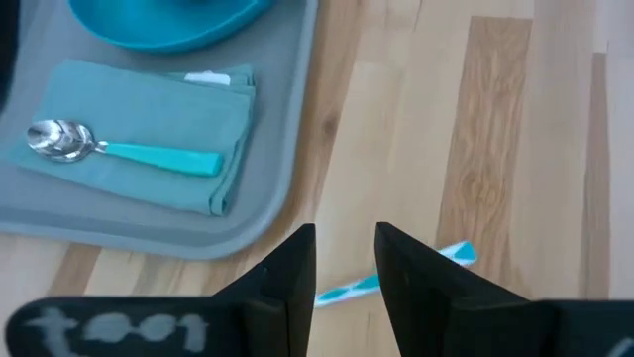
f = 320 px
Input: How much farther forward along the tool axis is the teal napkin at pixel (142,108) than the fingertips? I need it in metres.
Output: about 0.198 m
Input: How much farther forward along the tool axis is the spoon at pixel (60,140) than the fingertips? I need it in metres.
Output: about 0.177 m
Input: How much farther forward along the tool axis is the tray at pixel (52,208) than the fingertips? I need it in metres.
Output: about 0.159 m
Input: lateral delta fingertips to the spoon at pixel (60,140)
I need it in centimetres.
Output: left 23.8 cm
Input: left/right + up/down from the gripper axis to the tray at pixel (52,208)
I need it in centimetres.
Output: left 24.8 cm; down 6.3 cm
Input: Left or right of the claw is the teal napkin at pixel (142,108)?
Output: left
